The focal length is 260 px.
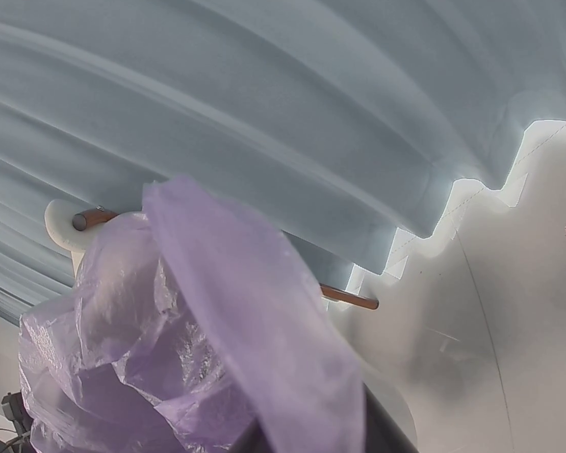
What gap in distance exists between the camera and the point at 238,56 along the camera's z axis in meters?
0.418

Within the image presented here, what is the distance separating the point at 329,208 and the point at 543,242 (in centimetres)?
49.7

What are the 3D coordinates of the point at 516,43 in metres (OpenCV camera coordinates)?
(0.379, -0.326, 0.290)

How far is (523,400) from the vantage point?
263 mm

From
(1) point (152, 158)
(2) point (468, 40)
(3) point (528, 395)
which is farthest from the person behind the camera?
(1) point (152, 158)

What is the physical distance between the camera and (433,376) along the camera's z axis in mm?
451

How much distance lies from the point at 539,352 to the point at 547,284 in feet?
0.402

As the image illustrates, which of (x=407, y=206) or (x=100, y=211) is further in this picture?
(x=407, y=206)

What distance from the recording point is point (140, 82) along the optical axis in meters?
0.409

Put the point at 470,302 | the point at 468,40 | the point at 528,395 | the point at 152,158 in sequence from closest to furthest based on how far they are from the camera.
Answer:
the point at 528,395 → the point at 468,40 → the point at 470,302 → the point at 152,158

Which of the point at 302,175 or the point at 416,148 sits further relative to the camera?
the point at 302,175

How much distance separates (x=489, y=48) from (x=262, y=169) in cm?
53.6

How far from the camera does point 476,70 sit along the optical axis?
374 mm

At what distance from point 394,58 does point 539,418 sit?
604 millimetres

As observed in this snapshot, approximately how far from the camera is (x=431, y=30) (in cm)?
33.5

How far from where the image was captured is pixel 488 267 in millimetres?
451

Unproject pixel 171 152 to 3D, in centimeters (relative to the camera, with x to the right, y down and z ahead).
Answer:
(-25.0, -16.6, 56.9)

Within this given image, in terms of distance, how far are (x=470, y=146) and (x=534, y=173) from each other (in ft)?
0.652

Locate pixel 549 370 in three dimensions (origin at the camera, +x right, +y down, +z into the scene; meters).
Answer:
(0.415, 0.224, 0.249)

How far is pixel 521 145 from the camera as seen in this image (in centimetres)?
47.1

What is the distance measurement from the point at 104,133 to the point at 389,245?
30.99 inches

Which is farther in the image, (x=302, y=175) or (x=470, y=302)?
(x=302, y=175)

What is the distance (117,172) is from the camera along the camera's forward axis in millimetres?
600
